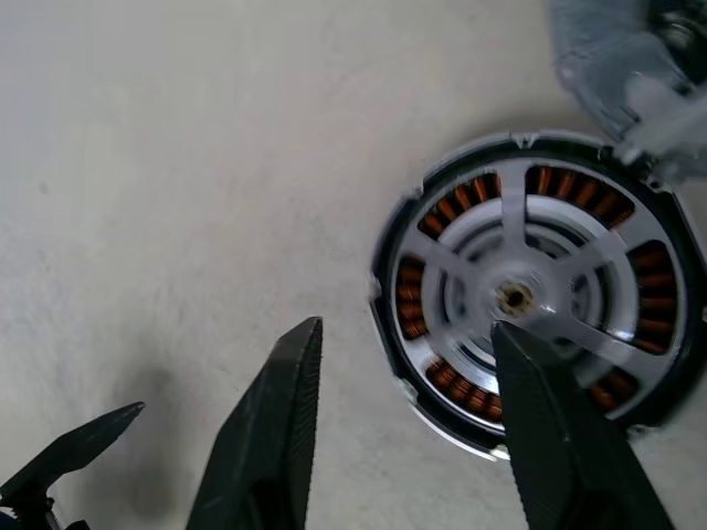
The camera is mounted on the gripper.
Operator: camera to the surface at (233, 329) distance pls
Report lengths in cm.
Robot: 20.4 cm
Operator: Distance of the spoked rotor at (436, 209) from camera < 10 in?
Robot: yep
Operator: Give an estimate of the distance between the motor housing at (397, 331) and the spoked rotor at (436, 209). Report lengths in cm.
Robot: 3.7 cm
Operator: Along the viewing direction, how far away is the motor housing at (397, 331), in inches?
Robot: 5.1 in
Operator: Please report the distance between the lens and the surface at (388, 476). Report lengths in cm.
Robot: 16.2 cm
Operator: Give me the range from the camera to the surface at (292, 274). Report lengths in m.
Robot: 0.187 m
